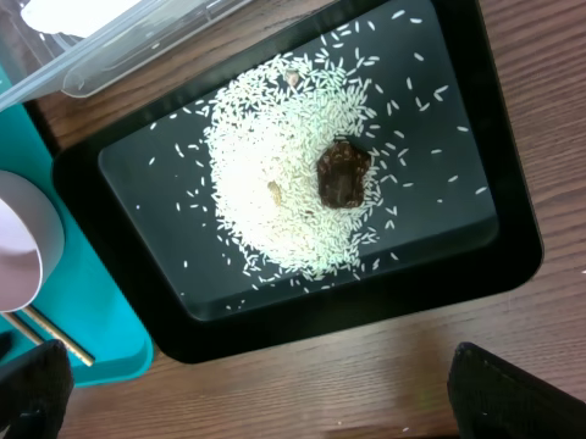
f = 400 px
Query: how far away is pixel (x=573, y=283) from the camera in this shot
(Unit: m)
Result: Its depth is about 0.281 m.
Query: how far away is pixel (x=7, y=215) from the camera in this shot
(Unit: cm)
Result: Approximately 30.9 cm.
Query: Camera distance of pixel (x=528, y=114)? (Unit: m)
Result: Roughly 0.242 m.
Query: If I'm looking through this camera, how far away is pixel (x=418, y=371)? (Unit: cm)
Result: Roughly 33.1 cm.
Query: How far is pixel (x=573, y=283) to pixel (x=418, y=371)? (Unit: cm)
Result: Best guess: 12.8 cm.
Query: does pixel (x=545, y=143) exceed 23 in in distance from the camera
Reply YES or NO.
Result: NO
